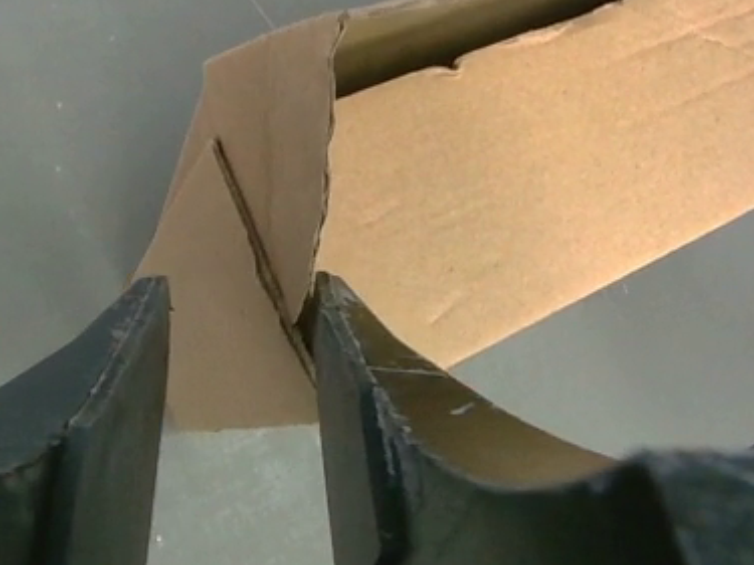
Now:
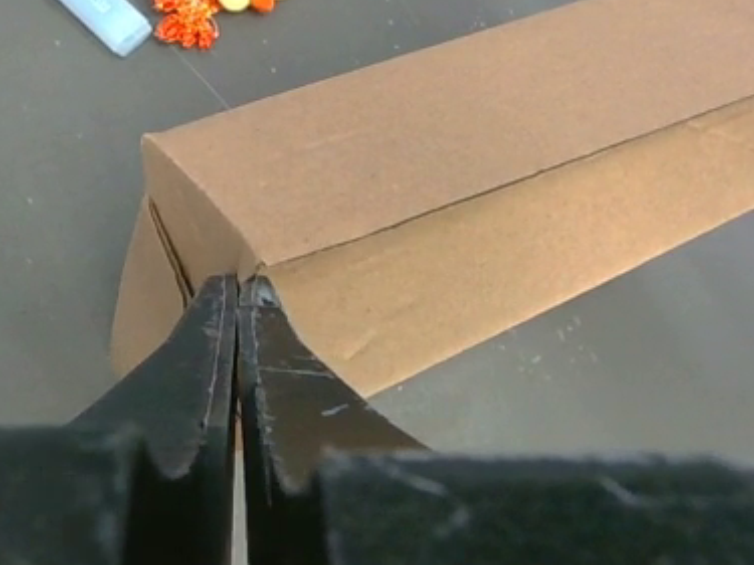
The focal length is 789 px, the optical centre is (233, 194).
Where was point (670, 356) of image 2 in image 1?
[698, 291]
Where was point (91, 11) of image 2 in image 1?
out of view
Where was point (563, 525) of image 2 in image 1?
on the gripper
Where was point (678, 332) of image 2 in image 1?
[707, 267]
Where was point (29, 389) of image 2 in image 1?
[58, 300]
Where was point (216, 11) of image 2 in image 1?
out of view
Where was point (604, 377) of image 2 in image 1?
[633, 308]
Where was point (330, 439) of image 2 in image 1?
on the gripper
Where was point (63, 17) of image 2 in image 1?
out of view
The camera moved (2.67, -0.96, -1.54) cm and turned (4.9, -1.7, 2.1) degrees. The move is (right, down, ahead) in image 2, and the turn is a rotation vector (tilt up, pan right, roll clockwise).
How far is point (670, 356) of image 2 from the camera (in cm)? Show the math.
In image 1: (698, 291)
Lens distortion: small
Corrected for the turn = (698, 291) rotated by (-4.9, 1.7, -2.1) degrees = (741, 345)
Parallax in x = 741 − 670 = 71 px
Pixels from centre = 741 − 233 = 508 px
Depth = (focal length × move right − pixels from centre × move ahead) / parallax = (789 × 2.67 − 508 × (-1.54)) / 71 = (2106.63 − (-782.32)) / 71 = 2888.95 / 71 = 40.7 cm
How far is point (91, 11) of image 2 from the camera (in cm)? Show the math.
In image 1: out of view, so can't triangulate
Depth ≈ 37.6 cm
